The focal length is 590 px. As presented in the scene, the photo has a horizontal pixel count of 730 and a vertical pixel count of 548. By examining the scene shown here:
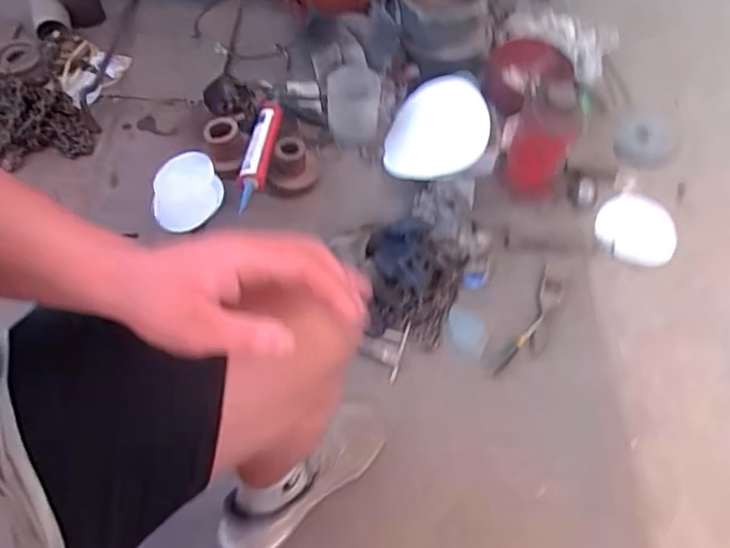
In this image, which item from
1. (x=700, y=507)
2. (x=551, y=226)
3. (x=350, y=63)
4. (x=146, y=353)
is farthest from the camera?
(x=350, y=63)

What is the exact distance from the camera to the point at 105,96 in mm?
1525

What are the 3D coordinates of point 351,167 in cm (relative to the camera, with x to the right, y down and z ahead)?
(-3.0, -24.2, 134.3)

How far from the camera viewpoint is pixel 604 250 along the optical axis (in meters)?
1.213

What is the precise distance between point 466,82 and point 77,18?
3.829 feet

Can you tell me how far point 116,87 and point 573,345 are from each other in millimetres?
1281

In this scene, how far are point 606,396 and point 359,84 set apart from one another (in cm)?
80.6

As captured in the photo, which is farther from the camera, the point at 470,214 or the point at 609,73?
the point at 609,73

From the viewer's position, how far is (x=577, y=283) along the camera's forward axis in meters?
1.162

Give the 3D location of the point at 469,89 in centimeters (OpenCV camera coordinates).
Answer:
(23.2, -41.0, 130.9)

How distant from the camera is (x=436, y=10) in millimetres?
1348

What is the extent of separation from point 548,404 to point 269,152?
2.477 feet

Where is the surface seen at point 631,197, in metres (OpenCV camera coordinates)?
(0.590, -0.169, 1.300)

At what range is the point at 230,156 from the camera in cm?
129.1

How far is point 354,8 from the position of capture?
57.82 inches

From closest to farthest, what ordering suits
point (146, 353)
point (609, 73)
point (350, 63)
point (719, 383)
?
point (146, 353)
point (719, 383)
point (350, 63)
point (609, 73)

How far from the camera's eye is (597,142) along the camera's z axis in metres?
1.346

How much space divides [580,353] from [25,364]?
901 mm

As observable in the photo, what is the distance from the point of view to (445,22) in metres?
1.318

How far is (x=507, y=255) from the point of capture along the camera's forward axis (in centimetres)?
119.3

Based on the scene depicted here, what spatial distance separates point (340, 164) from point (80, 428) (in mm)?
898

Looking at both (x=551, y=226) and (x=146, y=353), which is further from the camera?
(x=551, y=226)
